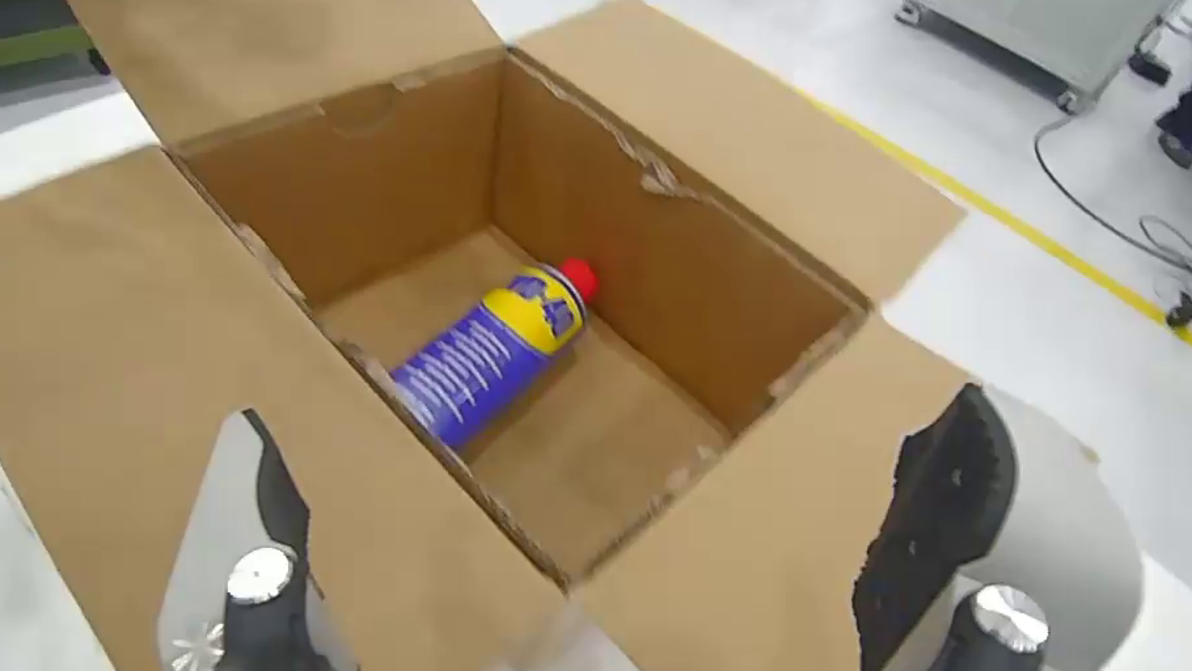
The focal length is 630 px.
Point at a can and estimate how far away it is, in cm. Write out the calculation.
Position in the image: (498, 349)
Edge pixels: (472, 305), (534, 382)
Span in pixels = sqrt((534 - 472)**2 + (382 - 305)**2) = 99 px
True span ~ 6.3 cm
Distance from the camera = focal length * true span / span in pixels = 630 * 6.3 / 99 = 40.1 cm
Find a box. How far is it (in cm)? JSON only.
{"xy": [626, 551], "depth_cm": 23.5}
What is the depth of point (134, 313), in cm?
24.5
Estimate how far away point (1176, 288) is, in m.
2.065
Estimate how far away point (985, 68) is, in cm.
284.3
